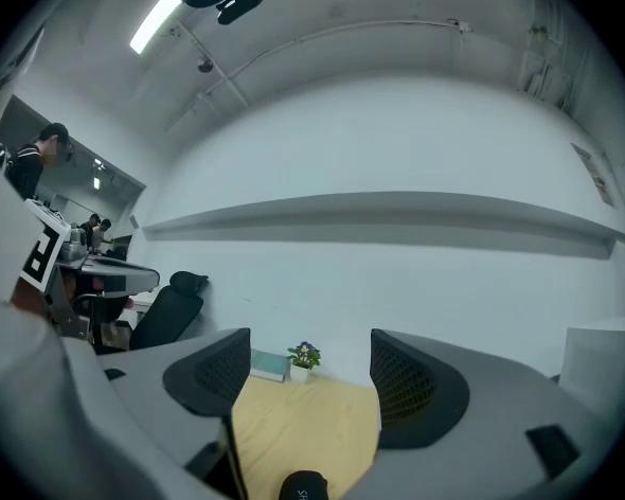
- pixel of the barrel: No barrel in this image
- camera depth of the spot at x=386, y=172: 60.4 cm
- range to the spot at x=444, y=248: 57.8 cm
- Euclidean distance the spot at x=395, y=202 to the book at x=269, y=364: 82.9 cm
